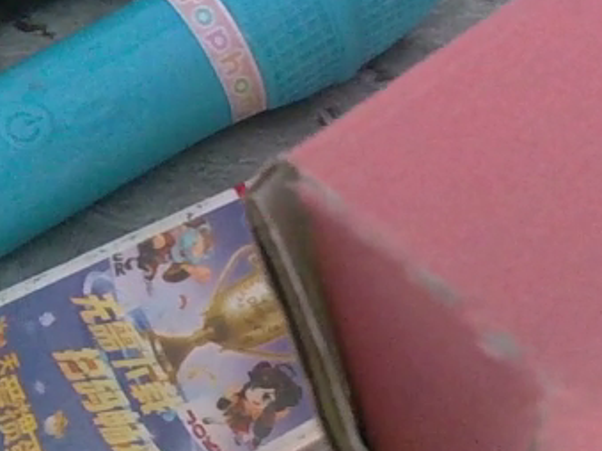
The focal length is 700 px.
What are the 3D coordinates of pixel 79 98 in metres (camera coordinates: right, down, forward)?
(-0.046, -0.026, 0.157)

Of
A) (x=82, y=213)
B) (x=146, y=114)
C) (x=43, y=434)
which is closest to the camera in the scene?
(x=43, y=434)

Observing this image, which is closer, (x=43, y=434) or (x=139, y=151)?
(x=43, y=434)

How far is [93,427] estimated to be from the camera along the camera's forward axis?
13.9cm

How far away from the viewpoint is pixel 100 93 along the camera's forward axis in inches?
6.21

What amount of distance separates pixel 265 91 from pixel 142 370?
71 mm

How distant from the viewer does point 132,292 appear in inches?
6.00

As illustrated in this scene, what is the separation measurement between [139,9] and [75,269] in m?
0.06

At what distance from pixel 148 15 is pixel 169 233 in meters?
0.05

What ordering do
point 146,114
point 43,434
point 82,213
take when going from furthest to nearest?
point 82,213 → point 146,114 → point 43,434

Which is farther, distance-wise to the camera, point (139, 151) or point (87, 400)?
point (139, 151)

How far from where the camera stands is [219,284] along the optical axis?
152mm

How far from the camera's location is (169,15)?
6.37 inches

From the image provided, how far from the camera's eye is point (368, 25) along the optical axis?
0.17m

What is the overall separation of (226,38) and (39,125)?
43mm

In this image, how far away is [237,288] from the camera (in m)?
0.15

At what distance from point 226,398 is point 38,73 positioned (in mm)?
79

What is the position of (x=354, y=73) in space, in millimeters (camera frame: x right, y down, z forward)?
(14, -40, 187)

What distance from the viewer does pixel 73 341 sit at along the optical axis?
0.485 feet

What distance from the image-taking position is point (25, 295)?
153mm

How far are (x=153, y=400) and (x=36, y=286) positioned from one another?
0.04 metres

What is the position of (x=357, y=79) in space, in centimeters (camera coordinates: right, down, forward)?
(1.7, -4.1, 20.1)
